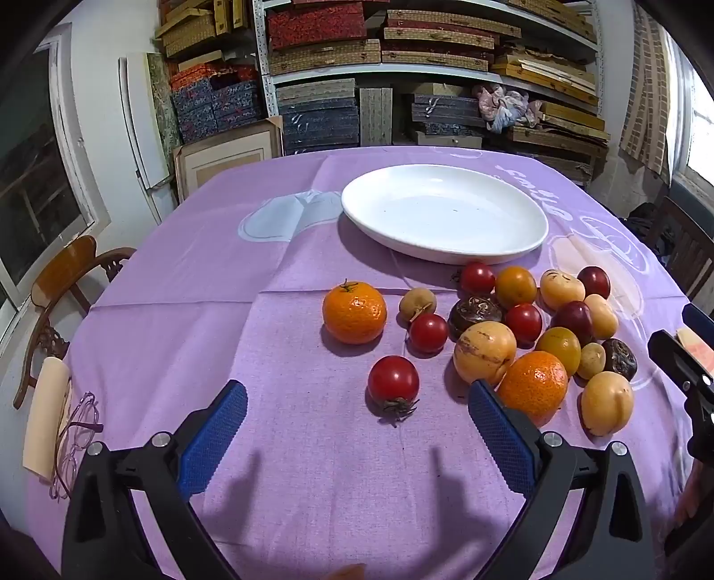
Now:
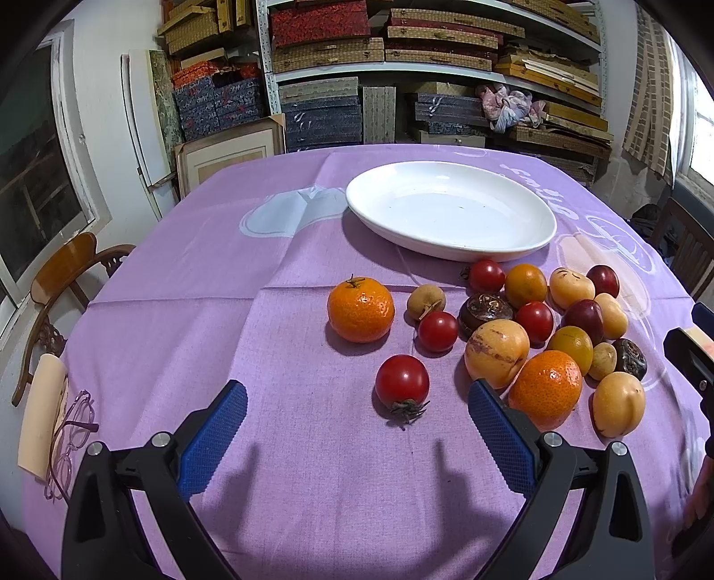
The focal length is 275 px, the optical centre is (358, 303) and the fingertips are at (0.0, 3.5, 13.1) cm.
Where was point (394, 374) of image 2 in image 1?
[385, 374]
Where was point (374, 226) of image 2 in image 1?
[368, 230]
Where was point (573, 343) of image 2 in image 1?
[560, 344]
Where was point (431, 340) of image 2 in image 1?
[422, 341]
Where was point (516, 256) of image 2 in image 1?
[507, 258]
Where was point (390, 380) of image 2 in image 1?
[381, 380]
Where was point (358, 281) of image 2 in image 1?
[351, 285]
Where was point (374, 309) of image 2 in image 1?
[367, 312]
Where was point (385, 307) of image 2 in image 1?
[377, 310]
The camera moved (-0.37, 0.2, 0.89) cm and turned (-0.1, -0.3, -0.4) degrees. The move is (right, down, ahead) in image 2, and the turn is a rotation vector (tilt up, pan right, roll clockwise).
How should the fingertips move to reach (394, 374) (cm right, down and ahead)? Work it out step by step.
Same point in image 1: (385, 374)
Lens distortion: small
Without the rotation = (385, 374) rotated by (0.1, 0.3, 0.4) degrees = (386, 374)
Parallax in x = 386 − 394 = -8 px, too small to triangulate
Estimated depth ≈ 14.6 cm
Right of the camera ≈ 2.0 cm
Down from the camera ≈ 3.9 cm
From the fingertips = (right, down, depth) − fingertips = (2.0, 3.9, 14.6) − (0.0, 3.5, 13.1) = (2.0, 0.4, 1.5) cm
Would the fingertips close on that exact spot? maybe
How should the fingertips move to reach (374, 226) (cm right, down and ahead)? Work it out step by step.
Same point in image 1: (368, 230)
Lens distortion: small
Without the rotation = (368, 230) rotated by (0.1, 0.3, 0.4) degrees = (370, 230)
Parallax in x = 370 − 374 = -4 px, too small to triangulate
Estimated depth ≈ 25.6 cm
Right of the camera ≈ 1.5 cm
Down from the camera ≈ -7.4 cm
From the fingertips = (right, down, depth) − fingertips = (1.5, -7.4, 25.6) − (0.0, 3.5, 13.1) = (1.5, -10.9, 12.5) cm
Would the fingertips close on that exact spot? no
